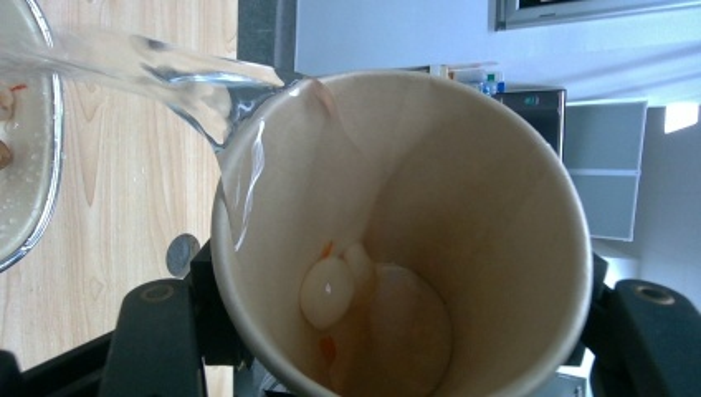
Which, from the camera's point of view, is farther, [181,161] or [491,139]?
[181,161]

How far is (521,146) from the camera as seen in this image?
0.09 meters

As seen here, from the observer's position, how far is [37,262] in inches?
10.71

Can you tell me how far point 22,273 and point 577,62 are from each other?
1.59m

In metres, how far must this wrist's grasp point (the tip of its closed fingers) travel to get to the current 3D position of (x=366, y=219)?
0.03

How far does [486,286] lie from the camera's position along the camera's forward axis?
105 mm

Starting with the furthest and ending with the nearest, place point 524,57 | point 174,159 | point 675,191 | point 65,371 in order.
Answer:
point 675,191, point 524,57, point 174,159, point 65,371

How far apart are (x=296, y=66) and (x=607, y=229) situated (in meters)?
1.79

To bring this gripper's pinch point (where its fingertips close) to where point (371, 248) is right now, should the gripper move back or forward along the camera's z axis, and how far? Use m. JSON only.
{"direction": "forward", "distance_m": 0.036}

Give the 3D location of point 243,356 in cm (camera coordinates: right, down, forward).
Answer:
(-2.2, 3.3, 7.6)

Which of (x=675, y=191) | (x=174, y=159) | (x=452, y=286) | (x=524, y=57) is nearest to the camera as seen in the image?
(x=452, y=286)

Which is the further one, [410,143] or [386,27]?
[386,27]

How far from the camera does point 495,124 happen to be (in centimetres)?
9.2

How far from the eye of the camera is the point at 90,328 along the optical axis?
31.2 centimetres

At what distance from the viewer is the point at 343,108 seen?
0.10 meters

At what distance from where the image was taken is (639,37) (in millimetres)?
1141

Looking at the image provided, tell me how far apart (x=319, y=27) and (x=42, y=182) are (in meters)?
1.57

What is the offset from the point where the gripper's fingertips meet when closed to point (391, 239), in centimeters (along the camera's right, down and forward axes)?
(0.8, 0.8, 3.2)

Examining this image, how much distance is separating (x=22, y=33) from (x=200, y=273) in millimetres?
166

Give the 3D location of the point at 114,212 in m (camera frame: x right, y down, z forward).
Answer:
(-0.215, 0.012, 0.328)

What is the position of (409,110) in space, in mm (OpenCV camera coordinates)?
(17, -25, 101)

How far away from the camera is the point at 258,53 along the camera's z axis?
4.866 feet

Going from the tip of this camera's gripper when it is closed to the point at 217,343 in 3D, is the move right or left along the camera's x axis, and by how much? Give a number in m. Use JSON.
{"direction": "left", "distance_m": 0.036}

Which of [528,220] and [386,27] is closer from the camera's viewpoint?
[528,220]

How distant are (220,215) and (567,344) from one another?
0.221 feet

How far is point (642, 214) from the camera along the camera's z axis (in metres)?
1.94
